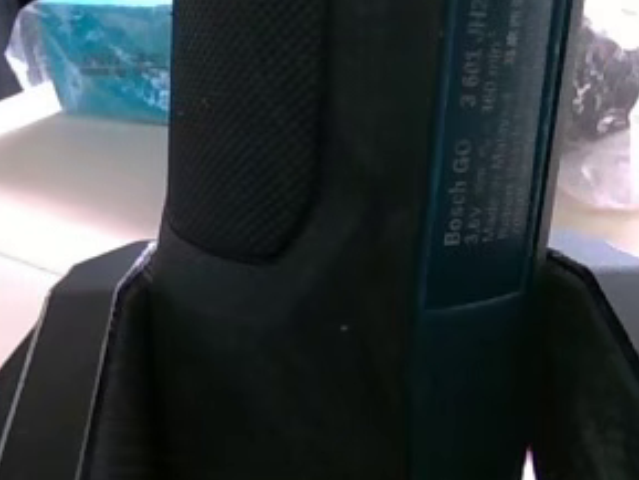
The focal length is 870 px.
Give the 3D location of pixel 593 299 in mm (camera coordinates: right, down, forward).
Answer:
(22, 5, 73)

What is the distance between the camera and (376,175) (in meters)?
0.067

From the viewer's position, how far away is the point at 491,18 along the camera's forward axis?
65 millimetres

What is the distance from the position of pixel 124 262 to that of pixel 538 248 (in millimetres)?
39

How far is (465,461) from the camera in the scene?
78mm

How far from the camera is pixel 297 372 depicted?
0.073 metres

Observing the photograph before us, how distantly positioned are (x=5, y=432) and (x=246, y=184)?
0.027 m

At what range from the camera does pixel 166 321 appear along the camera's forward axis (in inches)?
3.11

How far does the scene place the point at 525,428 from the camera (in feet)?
0.267

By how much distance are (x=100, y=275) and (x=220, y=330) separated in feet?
0.047

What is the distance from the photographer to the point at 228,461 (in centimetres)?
7.7

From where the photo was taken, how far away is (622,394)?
6.8 centimetres

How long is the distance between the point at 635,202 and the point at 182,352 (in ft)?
1.196

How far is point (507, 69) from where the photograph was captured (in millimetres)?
67

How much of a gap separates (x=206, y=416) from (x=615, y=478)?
1.35 inches

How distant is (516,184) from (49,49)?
2.274ft

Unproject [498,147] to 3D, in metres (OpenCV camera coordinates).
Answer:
(0.014, -0.007, 0.068)

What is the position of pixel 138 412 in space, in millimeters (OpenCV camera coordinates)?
(-16, 15, 75)
